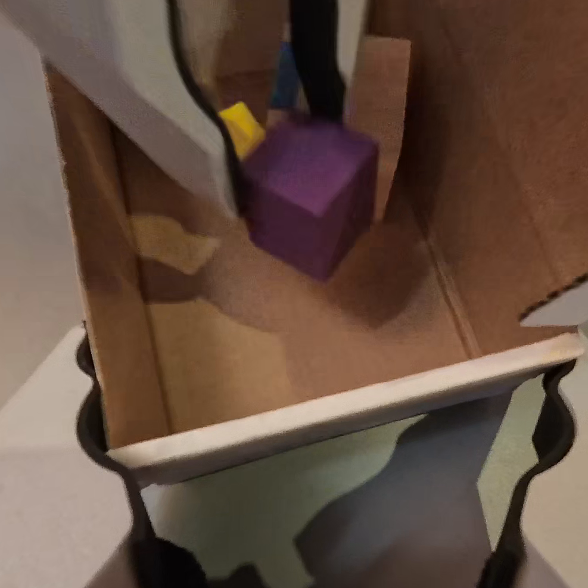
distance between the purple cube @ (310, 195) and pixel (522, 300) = 6 cm
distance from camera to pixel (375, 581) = 13 cm
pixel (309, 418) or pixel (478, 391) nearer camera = Pixel (309, 418)
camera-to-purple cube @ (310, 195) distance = 11 cm
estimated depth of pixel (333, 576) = 13 cm
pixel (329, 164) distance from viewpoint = 11 cm
